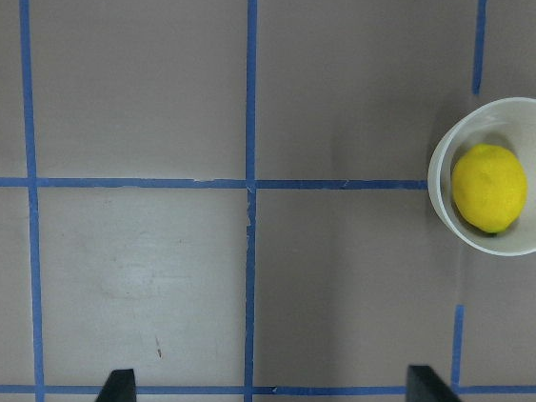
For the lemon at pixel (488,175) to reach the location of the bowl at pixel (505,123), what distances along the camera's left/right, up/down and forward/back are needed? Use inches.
1.1 inches right; 2.3 inches up; 0.7 inches forward
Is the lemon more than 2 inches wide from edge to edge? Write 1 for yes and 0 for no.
1
